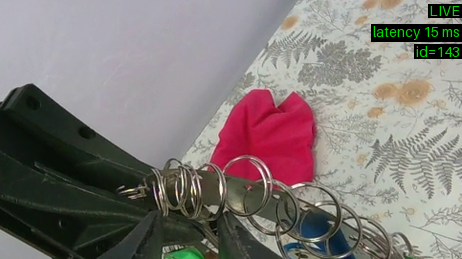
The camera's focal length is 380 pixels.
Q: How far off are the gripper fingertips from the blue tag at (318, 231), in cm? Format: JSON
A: {"estimate_cm": 4.9}
